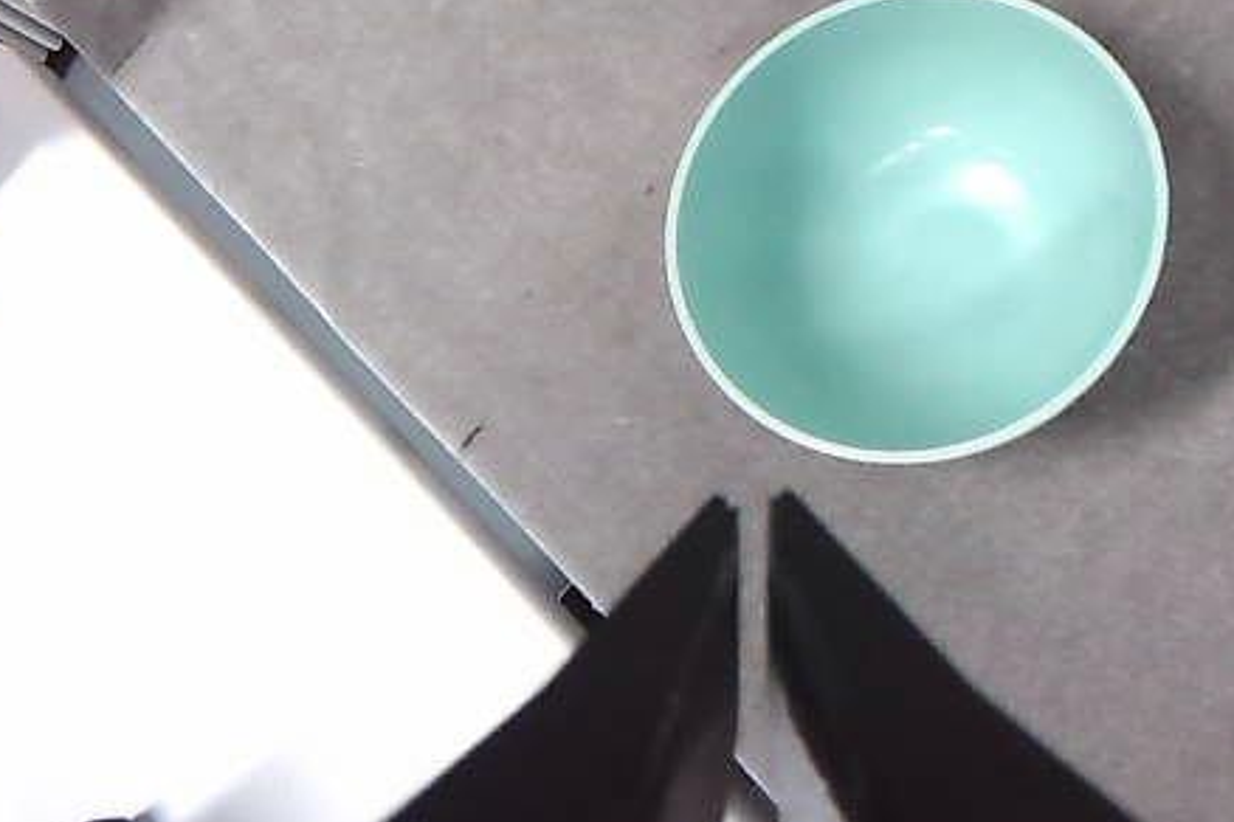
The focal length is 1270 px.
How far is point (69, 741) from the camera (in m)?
0.391
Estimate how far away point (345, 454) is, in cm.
39.1
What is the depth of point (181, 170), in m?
0.456
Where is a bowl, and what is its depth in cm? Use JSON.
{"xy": [922, 192], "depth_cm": 35.4}
